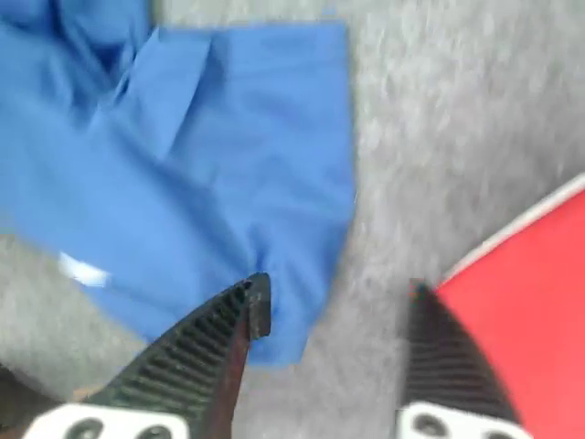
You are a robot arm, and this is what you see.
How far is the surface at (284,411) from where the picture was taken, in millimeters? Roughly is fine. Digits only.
282
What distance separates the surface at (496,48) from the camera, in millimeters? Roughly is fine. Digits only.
213
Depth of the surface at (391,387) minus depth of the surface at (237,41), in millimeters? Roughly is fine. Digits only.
73
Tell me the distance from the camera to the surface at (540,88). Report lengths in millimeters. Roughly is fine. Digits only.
220
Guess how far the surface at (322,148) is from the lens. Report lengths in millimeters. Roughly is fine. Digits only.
222
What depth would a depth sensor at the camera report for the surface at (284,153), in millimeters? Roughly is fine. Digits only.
222
